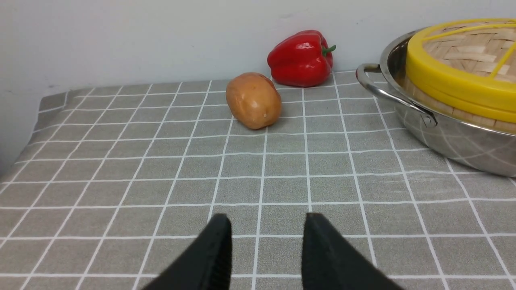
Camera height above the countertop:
24.9 cm
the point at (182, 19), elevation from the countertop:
9.4 cm
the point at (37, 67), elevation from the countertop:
3.7 cm
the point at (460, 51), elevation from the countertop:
7.5 cm
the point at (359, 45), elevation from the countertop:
3.6 cm
